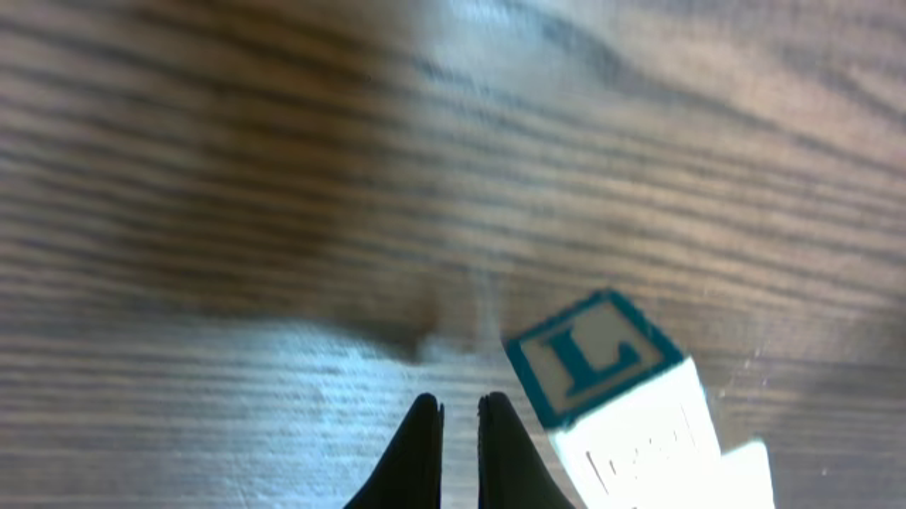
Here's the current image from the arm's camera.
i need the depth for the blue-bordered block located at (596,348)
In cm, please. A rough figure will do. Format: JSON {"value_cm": 10}
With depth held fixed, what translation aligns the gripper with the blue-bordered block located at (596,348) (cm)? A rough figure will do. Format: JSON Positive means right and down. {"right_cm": 3, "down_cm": -1}
